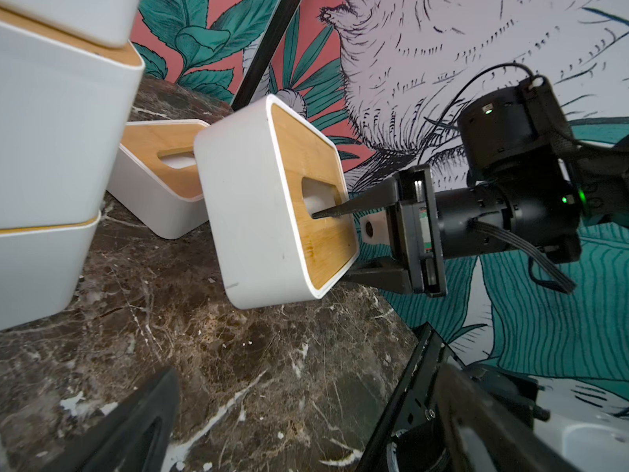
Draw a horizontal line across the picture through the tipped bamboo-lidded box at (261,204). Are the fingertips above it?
No.
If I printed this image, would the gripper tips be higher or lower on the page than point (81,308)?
In the image, the gripper tips appear lower than point (81,308).
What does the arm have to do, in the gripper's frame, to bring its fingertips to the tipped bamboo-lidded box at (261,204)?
It's 2.5 cm left, 3.1 cm up and 8.1 cm forward.
